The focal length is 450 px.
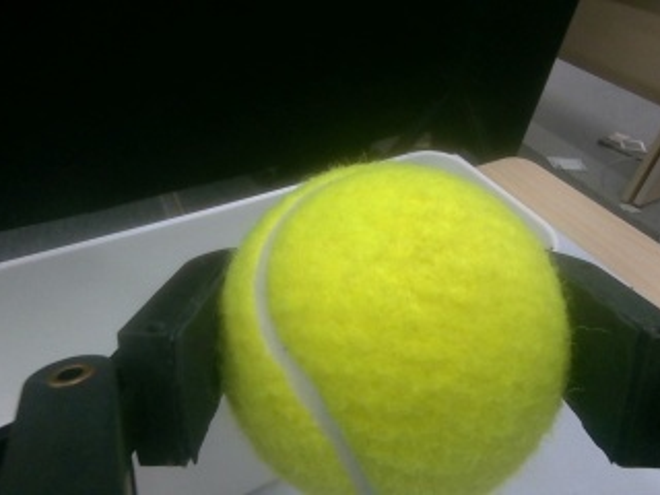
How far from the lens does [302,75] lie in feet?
3.77

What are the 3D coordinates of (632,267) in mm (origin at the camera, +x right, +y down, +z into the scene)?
(249, 16, 359)

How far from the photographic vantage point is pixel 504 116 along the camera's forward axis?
1.31 metres

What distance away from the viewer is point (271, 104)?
1.17 m

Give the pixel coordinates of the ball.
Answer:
(394, 331)

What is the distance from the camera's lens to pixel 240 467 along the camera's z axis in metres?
0.18

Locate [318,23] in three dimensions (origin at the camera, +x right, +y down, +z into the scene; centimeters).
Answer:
(-2.6, -53.5, 107.0)

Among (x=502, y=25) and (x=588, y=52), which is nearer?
(x=502, y=25)

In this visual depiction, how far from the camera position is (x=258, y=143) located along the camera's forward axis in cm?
123.4

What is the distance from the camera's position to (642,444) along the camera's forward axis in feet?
0.23

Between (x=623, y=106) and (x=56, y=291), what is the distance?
8.343 ft

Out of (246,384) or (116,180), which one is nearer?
(246,384)

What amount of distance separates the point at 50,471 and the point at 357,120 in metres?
1.35

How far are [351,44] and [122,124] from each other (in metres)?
0.59

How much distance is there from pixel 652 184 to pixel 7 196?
186.6 centimetres

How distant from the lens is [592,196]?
60.77 inches

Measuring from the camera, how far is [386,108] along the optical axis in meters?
1.35

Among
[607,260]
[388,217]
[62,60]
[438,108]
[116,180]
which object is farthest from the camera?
[438,108]
